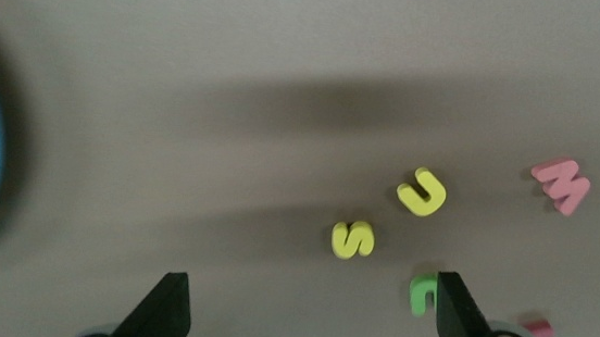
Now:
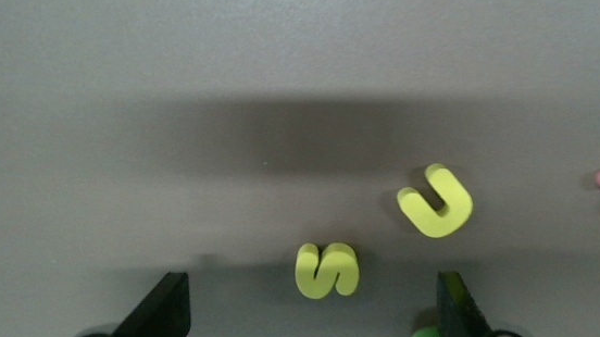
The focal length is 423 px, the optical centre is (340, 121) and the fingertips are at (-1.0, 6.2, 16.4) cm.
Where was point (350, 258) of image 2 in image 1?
[368, 231]
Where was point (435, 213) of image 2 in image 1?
[422, 200]
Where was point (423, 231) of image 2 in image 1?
[414, 212]
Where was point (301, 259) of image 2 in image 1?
[336, 233]
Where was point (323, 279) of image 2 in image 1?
[350, 245]
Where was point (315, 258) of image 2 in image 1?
[345, 231]
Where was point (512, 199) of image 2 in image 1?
[473, 188]
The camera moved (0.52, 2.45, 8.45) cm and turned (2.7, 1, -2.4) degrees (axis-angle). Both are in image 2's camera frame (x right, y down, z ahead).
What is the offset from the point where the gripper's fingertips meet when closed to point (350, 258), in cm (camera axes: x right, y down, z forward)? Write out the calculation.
Match in image 1: (368, 231)
Lens distortion: small
Without the rotation = (368, 231) rotated by (-2.7, -1, 2.4) degrees = (356, 253)
Shift in x = 356 - 350 = 6 px, too small to triangulate
Depth ≈ 16.1 cm
Right of the camera = (x - centre x) * depth / focal length = (350 - 340) * 16.1 / 423 = 0.4 cm
Down from the camera = (y - centre y) * depth / focal length = (258 - 121) * 16.1 / 423 = 5.2 cm
Offset = (right, down, depth) - fingertips = (0.4, 5.2, 16.1) - (-1.0, 6.2, 16.4) = (1.4, -1.0, -0.3) cm
Between the fingers? yes
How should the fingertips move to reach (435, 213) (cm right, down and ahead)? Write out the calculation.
Match in image 1: (422, 200)
Lens distortion: small
Without the rotation = (422, 200) rotated by (-2.7, -1, 2.4) degrees = (411, 224)
Shift in x = 411 - 435 = -24 px
Pixels from centre = 411 - 340 = 71 px
Depth = (focal length * move right - pixels from centre * move ahead) / shift = (423 * 0.52 - 71 * 8.45) / (-24) = (219.96 - 599.95) / (-24) = -379.99 / (-24) = 15.8 cm
Right of the camera = (x - centre x) * depth / focal length = (435 - 340) * 15.8 / 423 = 3.5 cm
Down from the camera = (y - centre y) * depth / focal length = (213 - 121) * 15.8 / 423 = 3.4 cm
Offset = (right, down, depth) - fingertips = (3.5, 3.4, 15.8) - (-1.0, 6.2, 16.4) = (4.5, -2.8, -0.6) cm
Between the fingers? no
